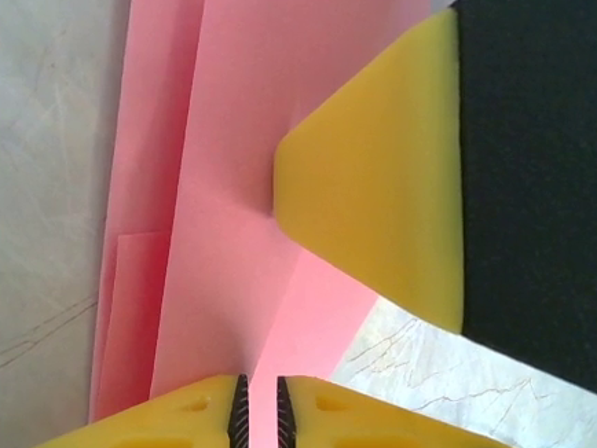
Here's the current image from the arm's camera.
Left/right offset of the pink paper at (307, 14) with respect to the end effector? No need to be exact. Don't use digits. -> Ten millimetres to the right
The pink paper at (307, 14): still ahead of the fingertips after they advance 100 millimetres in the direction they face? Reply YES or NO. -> NO
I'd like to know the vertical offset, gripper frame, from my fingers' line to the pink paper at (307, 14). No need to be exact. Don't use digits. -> Fifty-seven millimetres up
